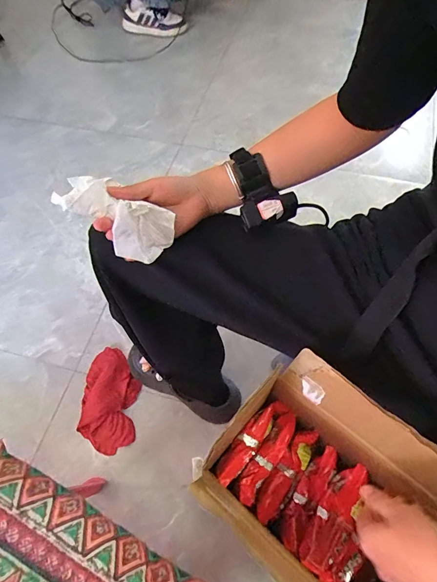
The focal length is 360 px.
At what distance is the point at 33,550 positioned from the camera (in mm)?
322

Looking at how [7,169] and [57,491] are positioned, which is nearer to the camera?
[57,491]

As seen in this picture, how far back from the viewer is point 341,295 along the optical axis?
0.453 m

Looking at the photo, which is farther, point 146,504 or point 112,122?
point 112,122

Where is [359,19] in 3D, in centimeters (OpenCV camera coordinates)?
(50.6, -97.7, 129.7)

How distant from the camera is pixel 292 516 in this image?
493mm

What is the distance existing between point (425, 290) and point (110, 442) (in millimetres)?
689

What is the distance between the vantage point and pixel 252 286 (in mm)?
479

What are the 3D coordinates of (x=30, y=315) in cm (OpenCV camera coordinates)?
(-49.3, 6.5, 94.5)

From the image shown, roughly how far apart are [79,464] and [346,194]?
97.0 centimetres

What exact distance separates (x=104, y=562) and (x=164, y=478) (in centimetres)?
47.0

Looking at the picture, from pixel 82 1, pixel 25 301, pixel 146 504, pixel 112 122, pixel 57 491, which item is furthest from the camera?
pixel 82 1

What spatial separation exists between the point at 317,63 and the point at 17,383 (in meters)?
1.410

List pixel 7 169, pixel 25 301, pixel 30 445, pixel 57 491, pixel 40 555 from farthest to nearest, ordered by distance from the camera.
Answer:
pixel 7 169 > pixel 25 301 > pixel 30 445 > pixel 57 491 > pixel 40 555

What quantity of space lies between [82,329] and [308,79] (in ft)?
3.808

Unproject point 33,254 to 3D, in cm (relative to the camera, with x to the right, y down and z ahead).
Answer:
(-53.3, -10.5, 104.2)

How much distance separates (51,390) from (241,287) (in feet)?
2.069

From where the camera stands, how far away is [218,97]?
132.5 cm

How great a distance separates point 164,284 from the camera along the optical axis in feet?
1.491

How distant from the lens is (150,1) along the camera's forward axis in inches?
55.44

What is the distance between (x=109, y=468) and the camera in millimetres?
763

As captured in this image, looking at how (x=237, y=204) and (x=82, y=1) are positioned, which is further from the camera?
(x=82, y=1)

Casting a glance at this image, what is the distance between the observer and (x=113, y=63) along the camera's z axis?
1496 mm
